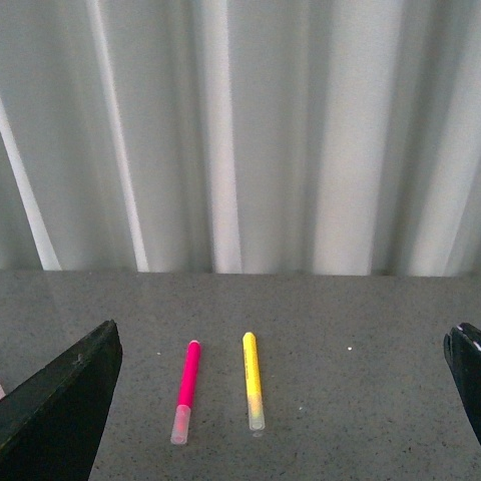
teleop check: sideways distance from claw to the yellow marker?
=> left 0.001 meters
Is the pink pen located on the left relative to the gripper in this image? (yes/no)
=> yes
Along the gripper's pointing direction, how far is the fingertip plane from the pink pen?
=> about 0.224 meters
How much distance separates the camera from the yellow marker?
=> about 0.450 meters
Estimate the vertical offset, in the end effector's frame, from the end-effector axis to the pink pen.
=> down 0.280 meters
